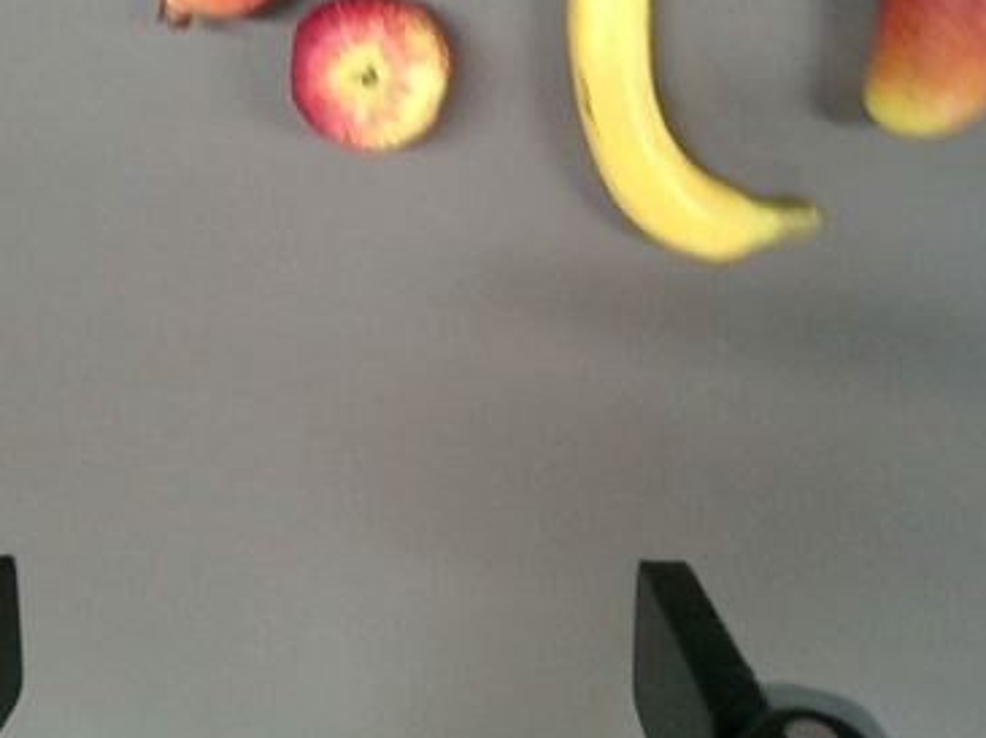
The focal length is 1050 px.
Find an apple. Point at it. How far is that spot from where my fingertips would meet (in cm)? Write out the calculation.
Where the fingertips would meet: at (326, 615), depth ≈ 16.4 cm
Apple: at (368, 47), depth ≈ 46.1 cm
Ahead = object depth - fingertip depth = 46.1 - 16.4 = 29.7 cm
Right of the fingertips ≈ 0.0 cm
Down from the fingertips ≈ -13.8 cm
Straight-line distance = √(ahead² + right² + down²) = √(29.7² + 0.0² + (-13.8)²) = 32.7 cm
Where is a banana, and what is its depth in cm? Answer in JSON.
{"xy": [682, 206], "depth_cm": 48.8}
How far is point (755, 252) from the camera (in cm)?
52.5
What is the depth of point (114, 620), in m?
0.625
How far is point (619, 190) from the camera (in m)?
0.492
